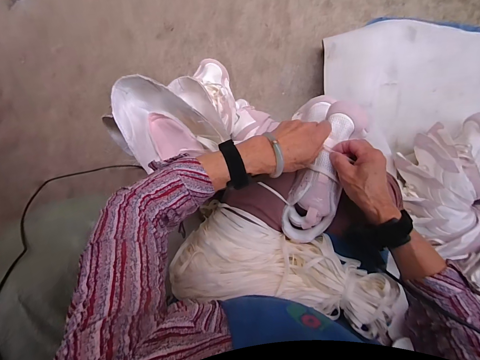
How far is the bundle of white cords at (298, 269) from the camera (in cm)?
46.7
